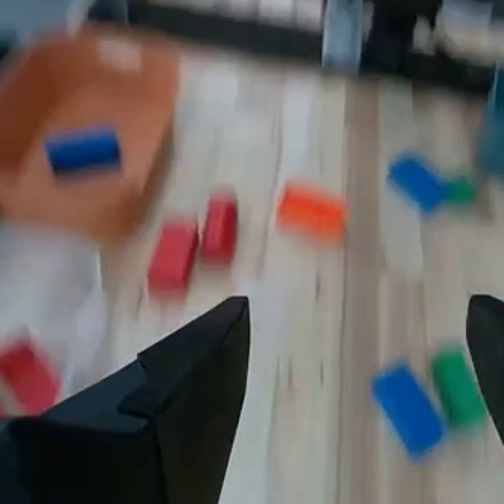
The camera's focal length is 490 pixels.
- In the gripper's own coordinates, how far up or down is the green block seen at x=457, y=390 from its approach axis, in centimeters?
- You'd move 19.5cm down.
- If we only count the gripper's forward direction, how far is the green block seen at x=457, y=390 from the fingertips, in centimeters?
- It's 23.0cm.
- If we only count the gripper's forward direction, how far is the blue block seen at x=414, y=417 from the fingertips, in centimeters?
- It's 21.4cm.
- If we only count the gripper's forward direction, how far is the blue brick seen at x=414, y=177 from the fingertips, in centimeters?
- It's 43.1cm.
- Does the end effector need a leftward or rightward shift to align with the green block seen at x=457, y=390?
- Right for the green block seen at x=457, y=390.
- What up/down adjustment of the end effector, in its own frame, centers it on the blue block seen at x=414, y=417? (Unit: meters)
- Move the gripper 0.209m down.
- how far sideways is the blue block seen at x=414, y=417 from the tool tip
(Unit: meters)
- Approximately 0.069m right.
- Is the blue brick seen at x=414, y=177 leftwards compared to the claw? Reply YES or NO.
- NO
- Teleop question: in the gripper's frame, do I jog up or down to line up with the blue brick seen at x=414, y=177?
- Move down.
